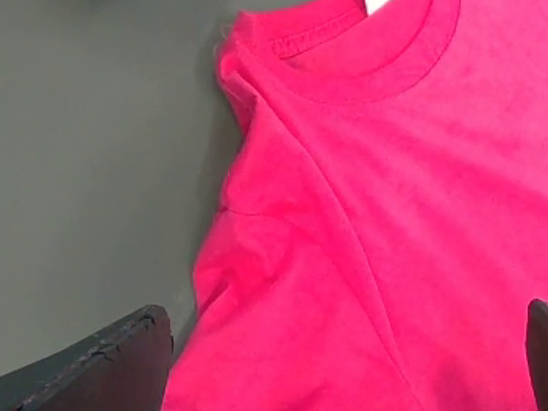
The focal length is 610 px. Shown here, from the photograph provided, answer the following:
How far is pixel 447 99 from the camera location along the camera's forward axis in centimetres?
36.4

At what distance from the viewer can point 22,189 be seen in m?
0.303

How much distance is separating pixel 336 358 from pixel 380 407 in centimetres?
3.3

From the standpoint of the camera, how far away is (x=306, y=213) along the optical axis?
0.313 m

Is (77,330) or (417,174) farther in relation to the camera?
(417,174)

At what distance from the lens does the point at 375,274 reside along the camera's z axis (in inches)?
12.71

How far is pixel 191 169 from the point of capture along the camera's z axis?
1.055ft

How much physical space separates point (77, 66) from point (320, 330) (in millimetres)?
182

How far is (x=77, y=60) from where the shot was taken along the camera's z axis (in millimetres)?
326

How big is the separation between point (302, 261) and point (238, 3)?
0.153m

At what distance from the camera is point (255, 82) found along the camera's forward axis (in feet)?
1.060

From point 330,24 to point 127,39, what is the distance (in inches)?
4.49

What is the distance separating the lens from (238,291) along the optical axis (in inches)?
11.79

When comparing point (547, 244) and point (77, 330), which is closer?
point (77, 330)

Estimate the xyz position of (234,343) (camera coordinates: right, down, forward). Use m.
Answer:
(-0.018, 0.066, 0.292)

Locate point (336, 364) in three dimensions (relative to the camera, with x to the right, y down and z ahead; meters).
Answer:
(0.031, 0.080, 0.301)

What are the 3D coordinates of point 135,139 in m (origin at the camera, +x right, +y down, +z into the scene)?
(-0.069, -0.033, 0.320)

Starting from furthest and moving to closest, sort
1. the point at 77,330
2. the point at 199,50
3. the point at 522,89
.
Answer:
the point at 522,89 → the point at 199,50 → the point at 77,330

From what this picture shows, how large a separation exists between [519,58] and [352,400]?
0.244 m

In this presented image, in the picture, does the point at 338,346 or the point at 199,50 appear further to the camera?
the point at 199,50

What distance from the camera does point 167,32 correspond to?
1.117ft

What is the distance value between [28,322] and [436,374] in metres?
0.202

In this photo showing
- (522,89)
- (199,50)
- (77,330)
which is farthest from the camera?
(522,89)
